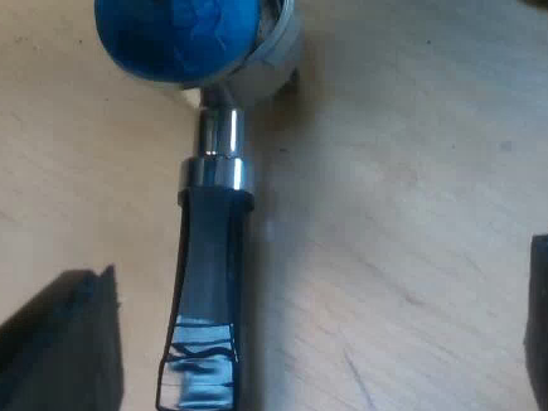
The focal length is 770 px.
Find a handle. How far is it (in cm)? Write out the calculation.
Position in the image: (200, 376)
Opposite edges: (174, 302), (239, 307)
Size in pixels = √((239 - 174)² + (307 - 302)²) = 65 px
Physical size ≈ 2.0 cm
Depth = focal length · physical size / size in pixels = 770 · 2.0 / 65 = 23.7 cm
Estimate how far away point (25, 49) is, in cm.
33.5
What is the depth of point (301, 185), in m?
0.290
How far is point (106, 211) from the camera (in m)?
0.294
